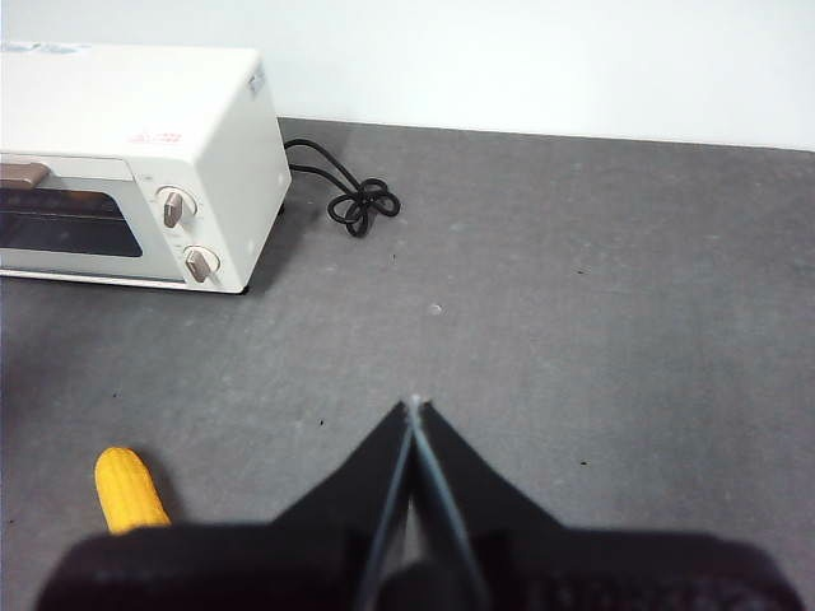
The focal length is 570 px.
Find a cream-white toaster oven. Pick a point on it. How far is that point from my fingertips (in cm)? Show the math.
Where the fingertips would meet: at (417, 414), depth ≈ 13.4 cm
Cream-white toaster oven: at (145, 175), depth ≈ 51.6 cm
Ahead = object depth − fingertip depth = 51.6 − 13.4 = 38.2 cm
Right of the fingertips ≈ -24.3 cm
Down from the fingertips ≈ -14.1 cm
Distance = √(ahead² + right² + down²) = √(38.2² + (-24.3)² + (-14.1)²) = 47.4 cm
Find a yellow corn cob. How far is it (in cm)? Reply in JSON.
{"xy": [131, 505], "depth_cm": 46.7}
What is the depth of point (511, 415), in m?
0.558
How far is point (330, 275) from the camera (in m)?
0.683
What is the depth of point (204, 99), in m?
0.557
